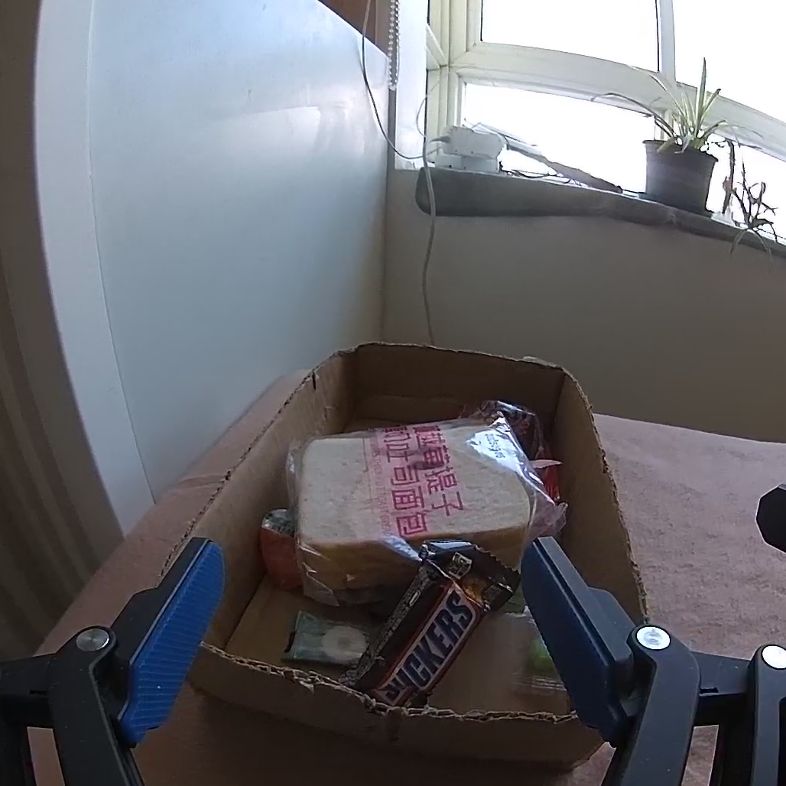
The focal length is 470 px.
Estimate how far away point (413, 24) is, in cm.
65.1
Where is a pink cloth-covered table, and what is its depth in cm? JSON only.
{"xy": [726, 522], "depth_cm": 25.6}
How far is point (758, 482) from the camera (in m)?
0.293
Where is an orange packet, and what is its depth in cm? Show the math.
Location: (279, 557)
Edges: (273, 509), (283, 589)
Apparent span = √((283 − 273)² + (589 − 509)²) = 81 px
Real span ≈ 4.0 cm
Distance = focal length × real span / apparent span = 470 × 4.0 / 81 = 23.2 cm
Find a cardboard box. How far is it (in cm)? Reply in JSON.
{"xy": [608, 492], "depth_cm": 20.0}
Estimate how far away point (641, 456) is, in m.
0.327
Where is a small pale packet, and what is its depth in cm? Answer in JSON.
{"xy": [325, 641], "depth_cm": 18.7}
